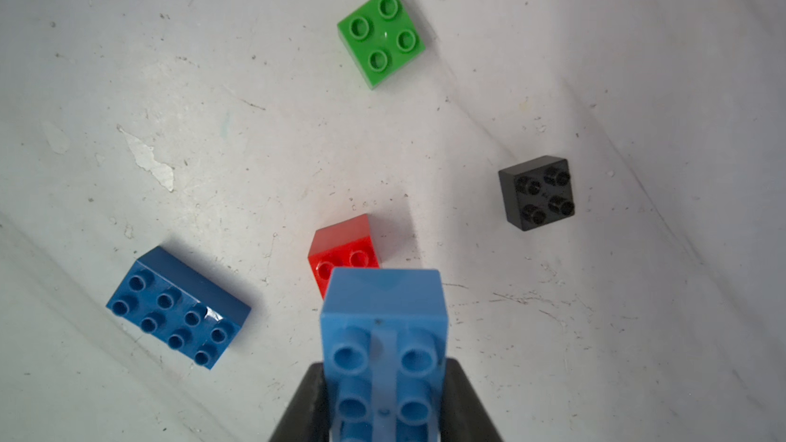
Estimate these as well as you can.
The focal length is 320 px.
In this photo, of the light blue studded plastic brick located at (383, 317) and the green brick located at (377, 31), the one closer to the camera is the light blue studded plastic brick.
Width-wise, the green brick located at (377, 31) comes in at 33 mm.
